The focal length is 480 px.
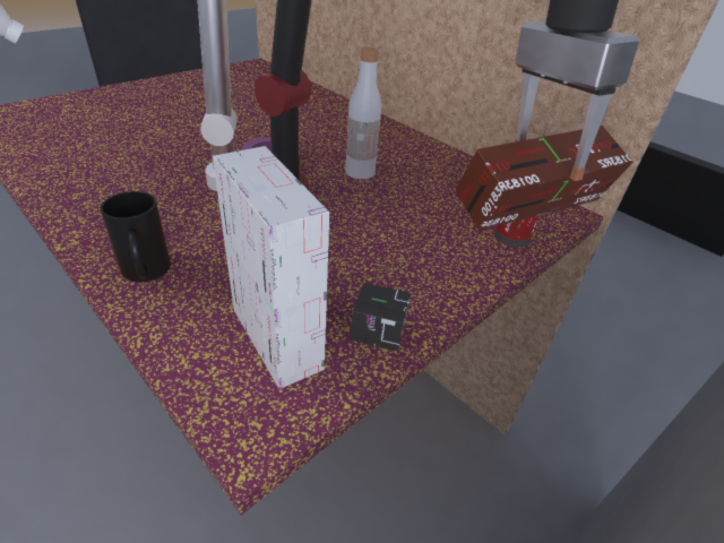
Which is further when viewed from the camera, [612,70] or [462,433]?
[462,433]

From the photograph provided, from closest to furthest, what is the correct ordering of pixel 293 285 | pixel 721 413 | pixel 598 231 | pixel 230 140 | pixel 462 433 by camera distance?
pixel 293 285 → pixel 721 413 → pixel 230 140 → pixel 598 231 → pixel 462 433

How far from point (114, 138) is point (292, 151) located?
453mm

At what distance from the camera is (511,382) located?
1.249 meters

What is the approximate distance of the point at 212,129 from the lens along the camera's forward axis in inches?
30.80

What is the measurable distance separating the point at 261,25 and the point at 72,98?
0.573m

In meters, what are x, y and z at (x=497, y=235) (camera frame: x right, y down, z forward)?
(0.229, -0.060, 0.805)

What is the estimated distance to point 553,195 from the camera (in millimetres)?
568

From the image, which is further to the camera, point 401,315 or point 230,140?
point 230,140

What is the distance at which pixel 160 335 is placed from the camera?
592 millimetres

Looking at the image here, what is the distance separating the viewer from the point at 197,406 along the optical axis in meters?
0.519

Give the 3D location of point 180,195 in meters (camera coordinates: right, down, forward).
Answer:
(-0.321, -0.135, 0.841)

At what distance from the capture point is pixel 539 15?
0.829 meters

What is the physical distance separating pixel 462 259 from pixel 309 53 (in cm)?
84.9

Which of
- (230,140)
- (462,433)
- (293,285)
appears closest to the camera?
(293,285)

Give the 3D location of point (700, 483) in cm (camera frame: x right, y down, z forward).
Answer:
(31.1, 19.5, 43.6)

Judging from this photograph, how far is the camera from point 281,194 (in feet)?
1.451

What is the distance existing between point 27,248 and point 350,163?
156.3 centimetres

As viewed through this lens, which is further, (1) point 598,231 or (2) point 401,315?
(1) point 598,231

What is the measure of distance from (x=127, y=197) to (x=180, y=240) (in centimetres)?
11.5

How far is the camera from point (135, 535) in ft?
3.573

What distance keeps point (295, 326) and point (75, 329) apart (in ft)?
4.464

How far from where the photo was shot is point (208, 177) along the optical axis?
843mm
